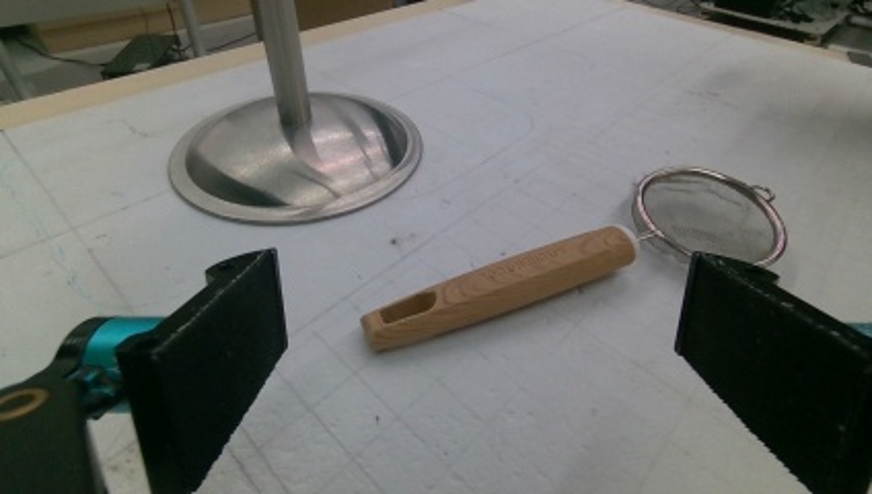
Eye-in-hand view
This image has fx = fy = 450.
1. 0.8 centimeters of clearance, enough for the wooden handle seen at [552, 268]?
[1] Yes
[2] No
2
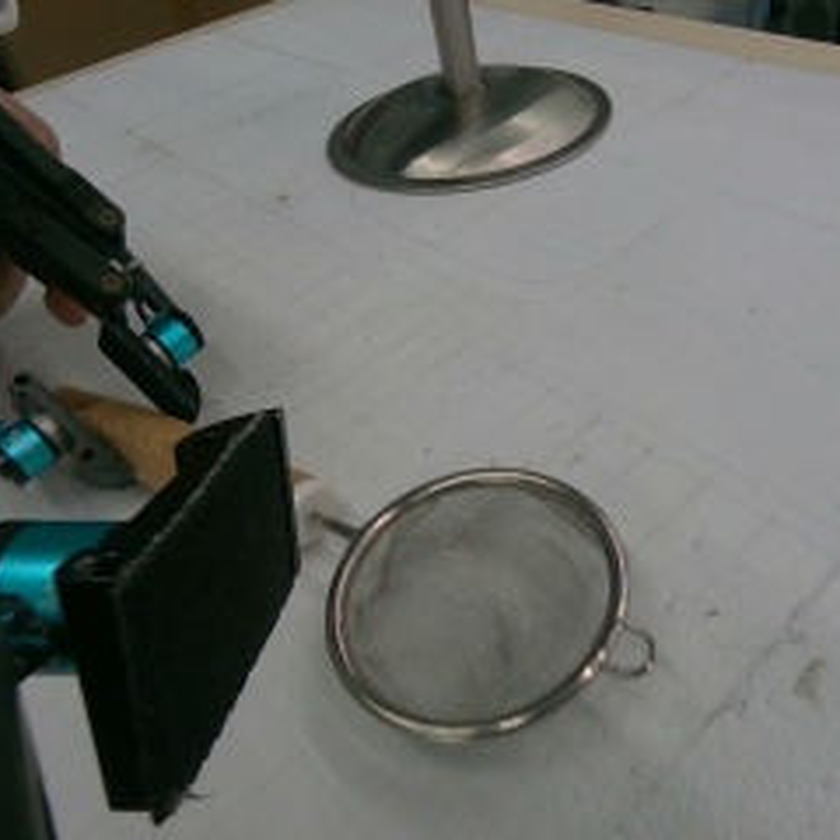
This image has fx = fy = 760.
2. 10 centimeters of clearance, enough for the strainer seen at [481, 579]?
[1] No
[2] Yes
2
